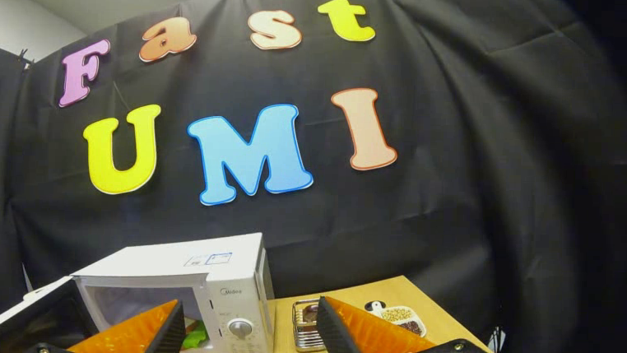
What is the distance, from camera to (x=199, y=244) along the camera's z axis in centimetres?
58.9

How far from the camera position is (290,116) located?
2.642 feet

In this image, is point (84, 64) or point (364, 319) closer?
point (364, 319)

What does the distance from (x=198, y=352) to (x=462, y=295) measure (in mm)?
835

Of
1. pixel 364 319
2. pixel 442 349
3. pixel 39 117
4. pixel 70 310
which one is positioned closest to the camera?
pixel 442 349

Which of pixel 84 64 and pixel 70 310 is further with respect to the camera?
pixel 84 64

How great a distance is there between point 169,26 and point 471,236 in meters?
1.424

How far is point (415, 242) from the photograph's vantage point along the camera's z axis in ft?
2.598

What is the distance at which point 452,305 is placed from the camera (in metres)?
0.726

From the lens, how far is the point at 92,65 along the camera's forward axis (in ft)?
2.305

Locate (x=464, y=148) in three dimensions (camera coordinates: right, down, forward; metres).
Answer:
(0.537, -0.116, 0.816)

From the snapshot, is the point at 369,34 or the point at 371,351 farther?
the point at 369,34

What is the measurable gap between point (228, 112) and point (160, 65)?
35.6 cm

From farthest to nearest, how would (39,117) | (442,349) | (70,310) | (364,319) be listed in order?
(39,117) > (70,310) > (364,319) > (442,349)

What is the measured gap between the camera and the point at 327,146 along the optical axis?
80.9cm

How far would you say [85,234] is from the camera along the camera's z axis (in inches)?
25.31

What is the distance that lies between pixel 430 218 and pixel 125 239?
3.293 ft

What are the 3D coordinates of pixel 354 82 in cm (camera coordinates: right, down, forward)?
(15.3, -35.8, 84.8)

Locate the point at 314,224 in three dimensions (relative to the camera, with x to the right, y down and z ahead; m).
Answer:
(0.007, 0.159, 0.774)

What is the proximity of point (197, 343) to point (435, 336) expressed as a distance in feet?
1.598

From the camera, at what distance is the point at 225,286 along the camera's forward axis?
14.32 inches

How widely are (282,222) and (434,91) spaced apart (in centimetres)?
73.6

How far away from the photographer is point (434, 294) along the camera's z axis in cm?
74.5
